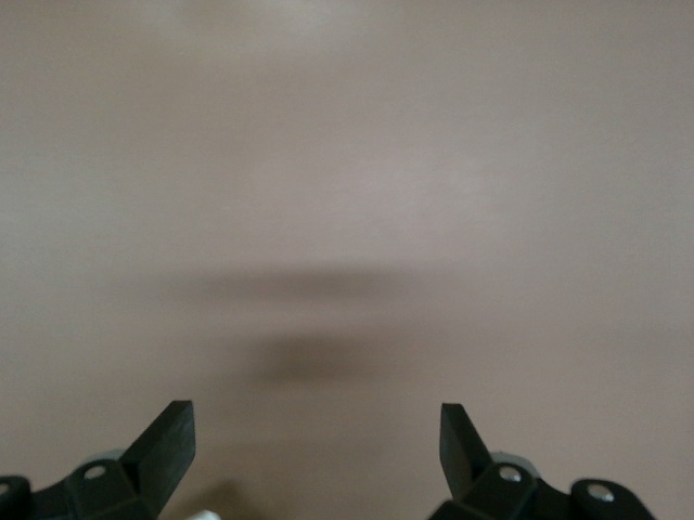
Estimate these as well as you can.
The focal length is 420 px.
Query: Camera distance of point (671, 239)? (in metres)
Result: The camera is 0.40 metres from point (671, 239).
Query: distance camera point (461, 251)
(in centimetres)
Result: About 41 centimetres from the camera.
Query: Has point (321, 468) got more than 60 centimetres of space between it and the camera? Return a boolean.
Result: false
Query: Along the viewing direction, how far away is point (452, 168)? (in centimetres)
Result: Point (452, 168) sits about 41 centimetres away.
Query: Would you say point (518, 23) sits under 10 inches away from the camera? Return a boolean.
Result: false
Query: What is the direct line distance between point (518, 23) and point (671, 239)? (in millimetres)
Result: Roughly 256 millimetres in a straight line.
